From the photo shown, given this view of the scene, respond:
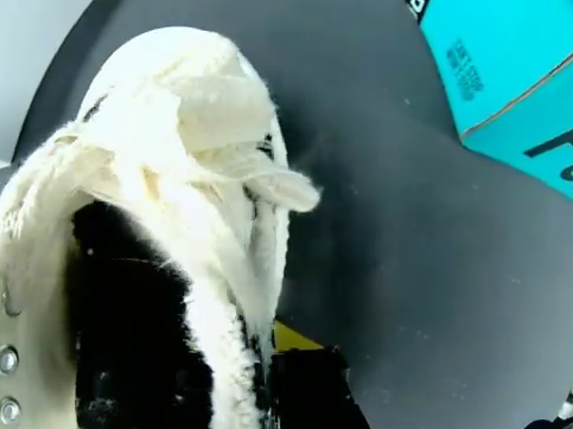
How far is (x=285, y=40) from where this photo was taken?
0.481 ft

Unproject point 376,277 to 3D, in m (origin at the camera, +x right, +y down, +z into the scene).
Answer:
(0.048, 0.033, 0.125)

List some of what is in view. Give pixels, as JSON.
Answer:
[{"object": "shoe", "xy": [182, 192]}]

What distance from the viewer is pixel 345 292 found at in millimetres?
123

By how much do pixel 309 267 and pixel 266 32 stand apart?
16.3 cm

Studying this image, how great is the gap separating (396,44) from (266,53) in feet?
0.343

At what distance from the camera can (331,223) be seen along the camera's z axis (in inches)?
5.03

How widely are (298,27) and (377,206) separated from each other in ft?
0.465

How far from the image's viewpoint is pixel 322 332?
0.119 m

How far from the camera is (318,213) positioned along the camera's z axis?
0.128 metres

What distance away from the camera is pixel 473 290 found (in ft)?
0.411

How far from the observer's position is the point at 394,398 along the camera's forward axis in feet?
0.373

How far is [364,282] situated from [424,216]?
0.053 meters

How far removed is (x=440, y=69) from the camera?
5.64 inches

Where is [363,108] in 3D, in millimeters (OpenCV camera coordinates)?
(48, -65, 139)
